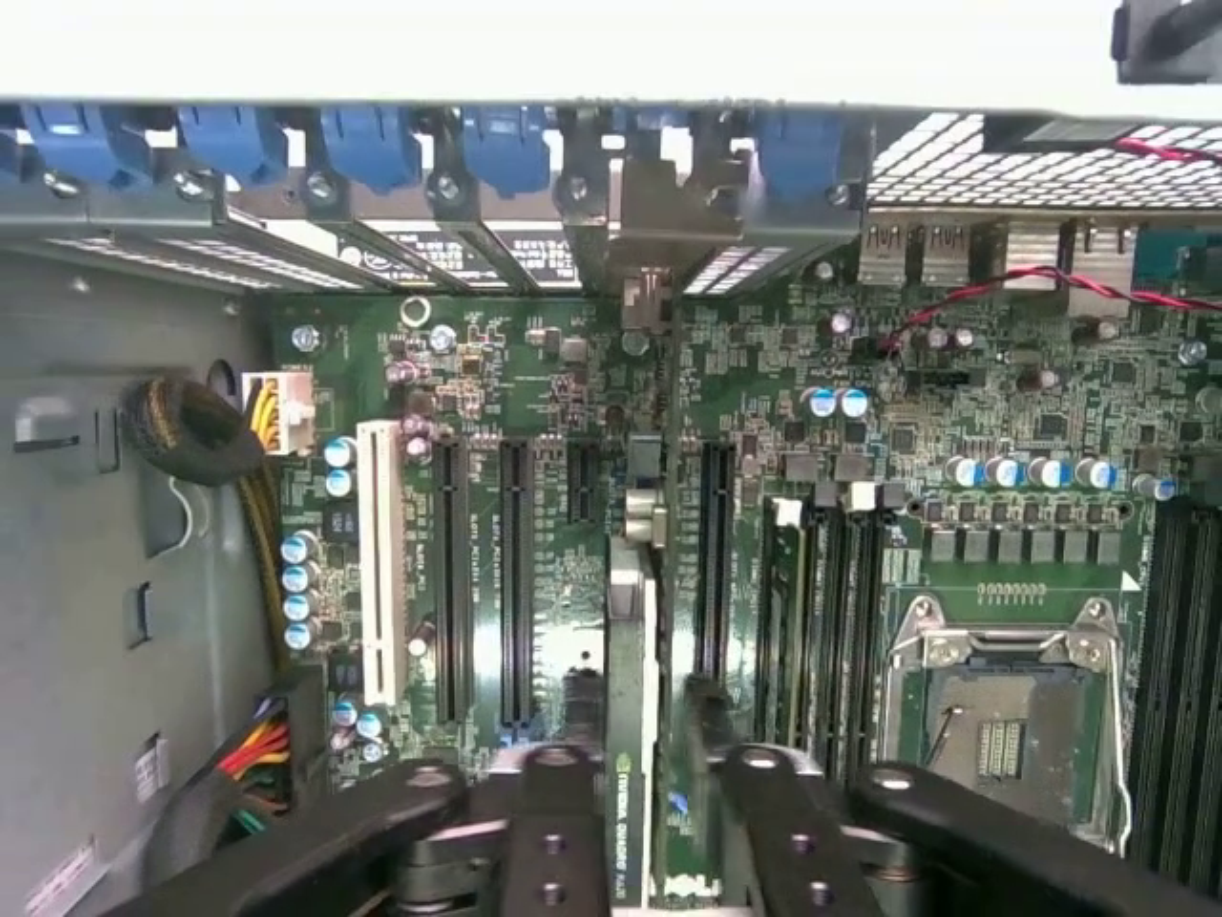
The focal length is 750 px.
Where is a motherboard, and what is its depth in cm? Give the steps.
Pixel: (825, 505)
Opposite edges: (291, 617), (1155, 548)
Span in pixels = sqrt((1155 - 291)^2 + (617 - 548)^2) = 867 px
True span: about 27.2 cm
Depth = focal length * true span / span in pixels = 750 * 27.2 / 867 = 23.5 cm
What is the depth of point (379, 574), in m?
0.228
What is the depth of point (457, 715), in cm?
24.2
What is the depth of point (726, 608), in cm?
23.6
